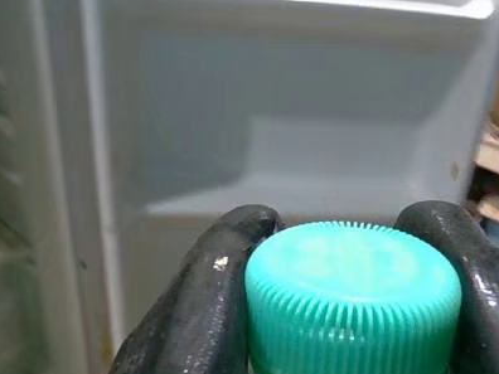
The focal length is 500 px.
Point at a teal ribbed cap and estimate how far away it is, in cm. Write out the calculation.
Position in the image: (355, 302)
Edge pixels: (248, 324), (455, 324)
Size in the image = 455 − 248 = 207 px
Physical size ≈ 2.8 cm
Depth = focal length × physical size / size in the image = 500 × 2.8 / 207 = 6.8 cm
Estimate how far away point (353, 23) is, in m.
0.47
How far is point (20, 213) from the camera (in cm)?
66.5
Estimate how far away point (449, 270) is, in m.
0.07
